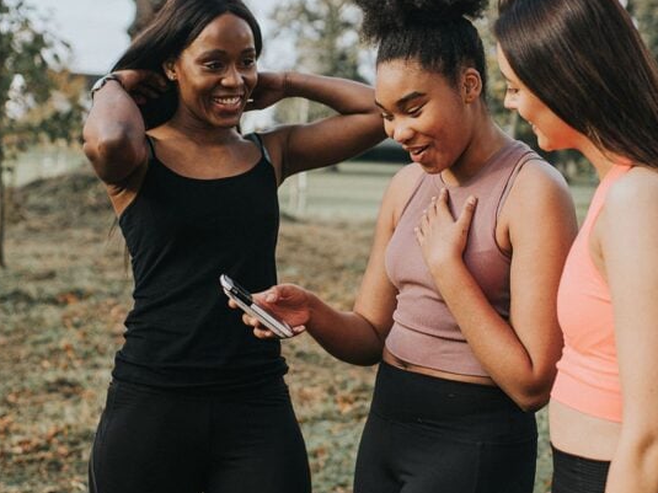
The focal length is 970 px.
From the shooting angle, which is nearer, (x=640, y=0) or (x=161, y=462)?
(x=161, y=462)

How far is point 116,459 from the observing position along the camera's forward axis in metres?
2.49

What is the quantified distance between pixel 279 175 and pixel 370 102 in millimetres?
384

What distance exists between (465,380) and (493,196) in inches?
16.8

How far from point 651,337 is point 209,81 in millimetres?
1451

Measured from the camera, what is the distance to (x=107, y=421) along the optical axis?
2.55 meters

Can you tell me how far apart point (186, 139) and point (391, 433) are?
0.97 meters

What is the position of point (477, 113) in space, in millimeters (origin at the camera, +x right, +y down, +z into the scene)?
(356, -317, 2310)

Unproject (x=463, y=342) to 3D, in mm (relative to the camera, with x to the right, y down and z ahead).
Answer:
(307, 220, 2217)

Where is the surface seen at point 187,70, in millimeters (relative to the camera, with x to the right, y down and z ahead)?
(-378, -470, 2608)

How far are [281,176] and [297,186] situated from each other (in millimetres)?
19100

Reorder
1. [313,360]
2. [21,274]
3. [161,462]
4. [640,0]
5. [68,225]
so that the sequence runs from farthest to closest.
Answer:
[640,0] → [68,225] → [21,274] → [313,360] → [161,462]

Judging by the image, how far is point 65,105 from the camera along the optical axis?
37.6ft

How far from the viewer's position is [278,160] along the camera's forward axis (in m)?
2.81

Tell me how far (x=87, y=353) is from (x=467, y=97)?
5.79m

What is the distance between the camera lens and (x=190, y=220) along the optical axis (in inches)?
97.7

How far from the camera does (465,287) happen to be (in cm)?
210

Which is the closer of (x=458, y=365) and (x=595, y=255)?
(x=595, y=255)

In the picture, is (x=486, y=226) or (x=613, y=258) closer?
(x=613, y=258)

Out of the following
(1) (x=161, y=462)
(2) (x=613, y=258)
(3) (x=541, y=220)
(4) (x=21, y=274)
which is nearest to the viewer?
(2) (x=613, y=258)

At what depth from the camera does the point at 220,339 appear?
2.51 m

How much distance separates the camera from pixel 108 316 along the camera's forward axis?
341 inches

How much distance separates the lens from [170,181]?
98.8 inches
